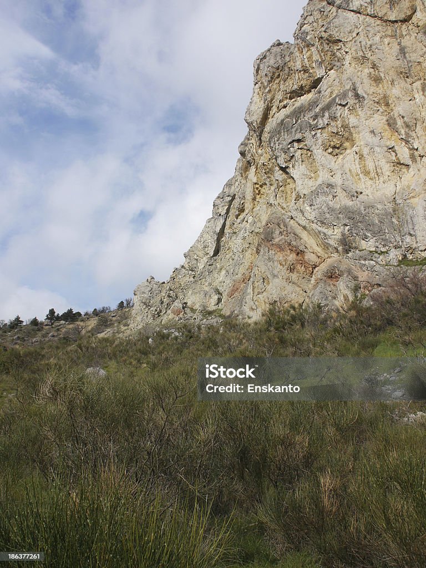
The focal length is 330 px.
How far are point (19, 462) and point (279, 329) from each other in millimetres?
14520

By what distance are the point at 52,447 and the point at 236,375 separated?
7.07m

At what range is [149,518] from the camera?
234 cm

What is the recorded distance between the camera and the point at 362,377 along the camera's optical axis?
10.2 m

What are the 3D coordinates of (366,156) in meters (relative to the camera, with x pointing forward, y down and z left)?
(19.08, -7.30, -8.79)

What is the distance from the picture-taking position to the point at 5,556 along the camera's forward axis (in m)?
1.88

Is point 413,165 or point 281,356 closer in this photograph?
point 281,356

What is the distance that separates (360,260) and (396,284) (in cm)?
333

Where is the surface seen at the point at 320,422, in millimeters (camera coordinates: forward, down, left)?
(7027, 2910, -2268)

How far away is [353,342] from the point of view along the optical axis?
523 inches

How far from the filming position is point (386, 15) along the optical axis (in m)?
19.2

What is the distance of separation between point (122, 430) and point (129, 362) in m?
12.2

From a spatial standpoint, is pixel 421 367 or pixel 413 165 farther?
pixel 413 165

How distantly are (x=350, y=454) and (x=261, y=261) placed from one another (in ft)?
64.4

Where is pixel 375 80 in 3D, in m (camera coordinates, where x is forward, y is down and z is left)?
(19.38, -11.78, -9.40)

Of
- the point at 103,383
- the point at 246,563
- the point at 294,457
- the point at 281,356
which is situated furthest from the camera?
the point at 281,356

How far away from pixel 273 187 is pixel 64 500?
25841 millimetres

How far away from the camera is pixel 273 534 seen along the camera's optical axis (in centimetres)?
440

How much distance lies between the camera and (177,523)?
2.59 meters

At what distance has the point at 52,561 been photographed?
6.10 feet

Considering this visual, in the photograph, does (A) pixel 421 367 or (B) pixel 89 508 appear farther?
(A) pixel 421 367

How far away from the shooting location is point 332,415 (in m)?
7.18

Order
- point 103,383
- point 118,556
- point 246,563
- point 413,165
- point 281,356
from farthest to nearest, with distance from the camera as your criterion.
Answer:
point 413,165, point 281,356, point 103,383, point 246,563, point 118,556
